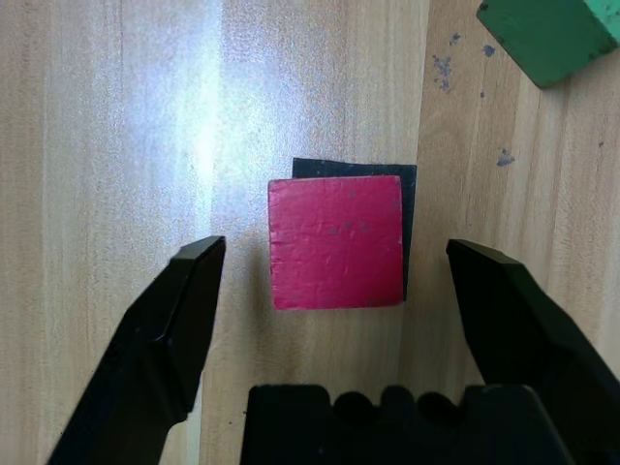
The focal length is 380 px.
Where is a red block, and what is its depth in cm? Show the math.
Location: (336, 244)
Edge pixels: (271, 245), (401, 240)
Size in the image = √((401 - 271)² + (245 - 240)²) = 130 px
True size ≈ 4.0 cm
Depth = focal length · true size / size in the image = 380 · 4.0 / 130 = 11.7 cm
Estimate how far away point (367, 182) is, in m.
0.116
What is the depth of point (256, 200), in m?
0.156
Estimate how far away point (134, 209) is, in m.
0.158
